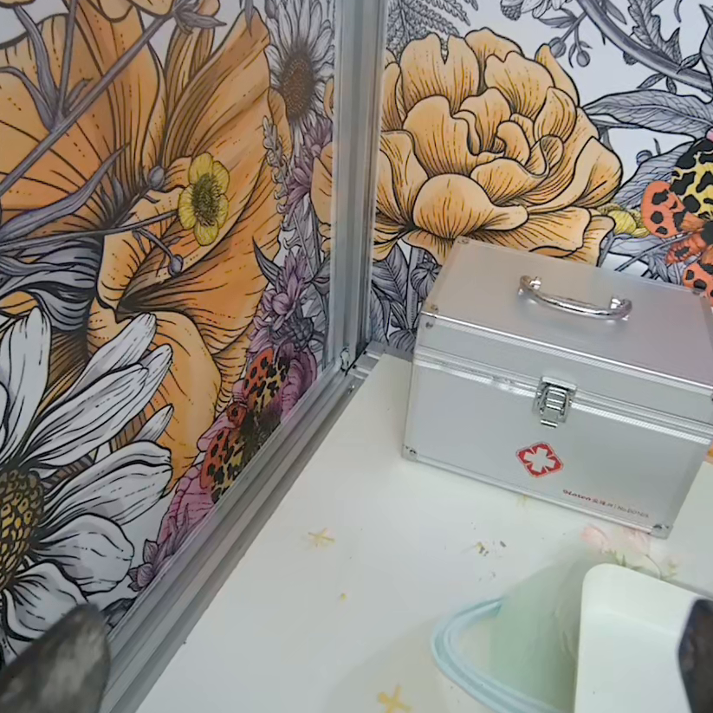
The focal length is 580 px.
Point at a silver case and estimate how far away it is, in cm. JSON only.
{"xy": [502, 352], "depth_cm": 48.7}
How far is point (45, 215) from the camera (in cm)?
31.1
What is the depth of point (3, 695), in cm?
7.3
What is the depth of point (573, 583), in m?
0.481
